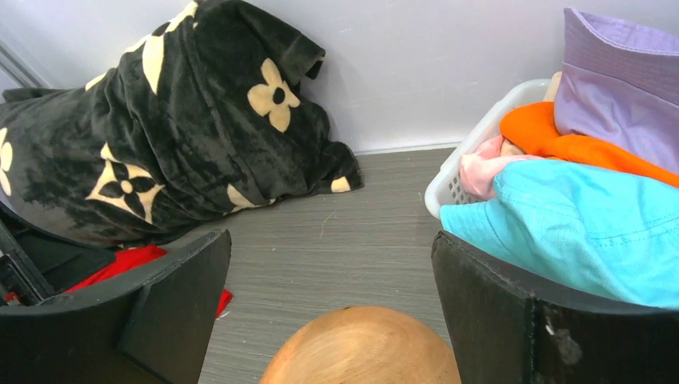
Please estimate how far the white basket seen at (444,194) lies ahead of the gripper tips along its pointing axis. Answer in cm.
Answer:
17.4 cm
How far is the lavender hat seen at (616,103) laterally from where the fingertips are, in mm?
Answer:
260 mm to the right
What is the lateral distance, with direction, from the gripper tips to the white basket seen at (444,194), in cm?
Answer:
12.9 cm to the right
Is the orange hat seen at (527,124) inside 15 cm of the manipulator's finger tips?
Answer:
nope
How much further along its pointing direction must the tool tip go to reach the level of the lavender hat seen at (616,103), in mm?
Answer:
183 mm
